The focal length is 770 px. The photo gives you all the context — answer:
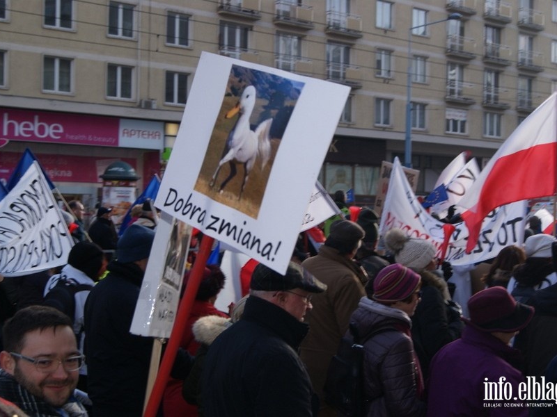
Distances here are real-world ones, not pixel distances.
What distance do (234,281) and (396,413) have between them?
10.0 feet

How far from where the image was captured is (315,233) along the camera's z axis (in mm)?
8944

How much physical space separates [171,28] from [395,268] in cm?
2507

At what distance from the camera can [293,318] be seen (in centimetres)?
302

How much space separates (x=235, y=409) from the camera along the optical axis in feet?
9.59

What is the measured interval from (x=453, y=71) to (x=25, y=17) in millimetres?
20578

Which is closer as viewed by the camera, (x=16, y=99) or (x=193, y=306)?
(x=193, y=306)

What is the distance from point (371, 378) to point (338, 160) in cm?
2999

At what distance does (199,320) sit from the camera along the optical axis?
159 inches

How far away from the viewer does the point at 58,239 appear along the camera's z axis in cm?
675

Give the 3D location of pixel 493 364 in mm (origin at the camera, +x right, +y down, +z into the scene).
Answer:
(929, 674, 3304)

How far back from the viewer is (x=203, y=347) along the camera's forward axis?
13.0 ft

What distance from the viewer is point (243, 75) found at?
3.18m

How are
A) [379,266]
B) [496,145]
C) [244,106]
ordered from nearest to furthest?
[244,106], [379,266], [496,145]

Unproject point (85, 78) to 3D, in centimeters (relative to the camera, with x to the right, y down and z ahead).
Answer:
(-649, -438, 2591)

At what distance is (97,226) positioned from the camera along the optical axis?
976cm

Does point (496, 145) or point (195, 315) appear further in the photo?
point (496, 145)

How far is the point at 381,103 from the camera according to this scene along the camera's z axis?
34113mm

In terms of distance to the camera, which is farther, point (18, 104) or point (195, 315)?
point (18, 104)

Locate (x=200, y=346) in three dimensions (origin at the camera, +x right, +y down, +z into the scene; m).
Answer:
(-0.44, 0.77, 4.28)

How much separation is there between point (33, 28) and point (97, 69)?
8.01 feet

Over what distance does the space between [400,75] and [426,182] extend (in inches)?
230

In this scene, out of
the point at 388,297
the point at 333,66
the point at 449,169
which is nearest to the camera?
the point at 388,297
